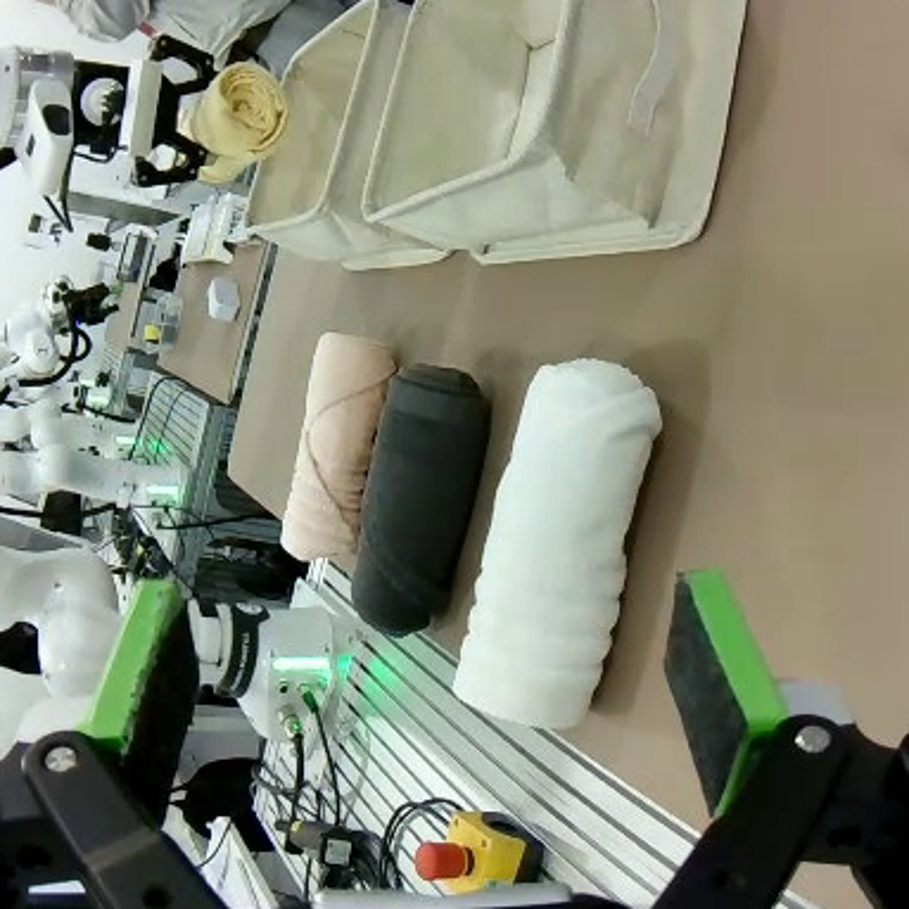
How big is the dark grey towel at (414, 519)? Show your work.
True size ≈ 20.7 cm
Endpoints: (391, 631), (447, 369)
Size in the image = √((447 − 391)² + (631 − 369)²) = 268 px
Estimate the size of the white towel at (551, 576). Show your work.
True size ≈ 21.2 cm
Endpoints: (518, 723), (601, 362)
Size in the image = √((601 − 518)² + (723 − 362)²) = 370 px
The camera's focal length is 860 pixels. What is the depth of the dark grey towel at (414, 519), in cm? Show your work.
Depth = focal length × true size ÷ size in the image = 860 × 20.7 ÷ 268 = 66.4 cm
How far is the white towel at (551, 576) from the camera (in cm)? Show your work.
Depth = focal length × true size ÷ size in the image = 860 × 21.2 ÷ 370 = 49.3 cm
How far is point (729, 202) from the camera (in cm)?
49.8
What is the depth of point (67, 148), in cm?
62.5
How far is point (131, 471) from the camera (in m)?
2.148
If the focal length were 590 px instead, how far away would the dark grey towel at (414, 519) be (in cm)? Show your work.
Depth = focal length × true size ÷ size in the image = 590 × 20.7 ÷ 268 = 45.6 cm
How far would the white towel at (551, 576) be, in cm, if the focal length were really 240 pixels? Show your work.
Depth = focal length × true size ÷ size in the image = 240 × 21.2 ÷ 370 = 13.8 cm
